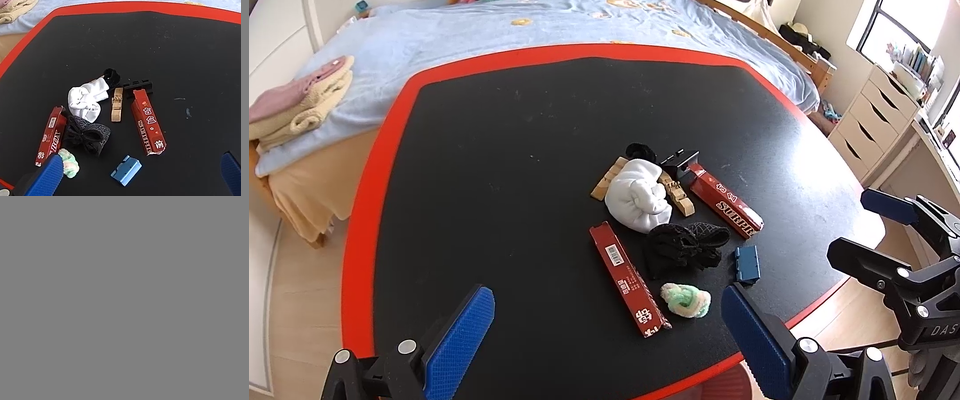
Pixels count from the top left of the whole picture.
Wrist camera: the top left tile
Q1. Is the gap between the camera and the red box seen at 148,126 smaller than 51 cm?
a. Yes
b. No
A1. a. Yes

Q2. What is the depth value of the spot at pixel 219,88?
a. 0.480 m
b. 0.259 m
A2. b. 0.259 m

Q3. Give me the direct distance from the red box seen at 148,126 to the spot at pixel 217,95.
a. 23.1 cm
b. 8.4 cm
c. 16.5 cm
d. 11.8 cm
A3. d. 11.8 cm

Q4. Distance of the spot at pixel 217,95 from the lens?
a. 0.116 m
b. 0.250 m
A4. b. 0.250 m

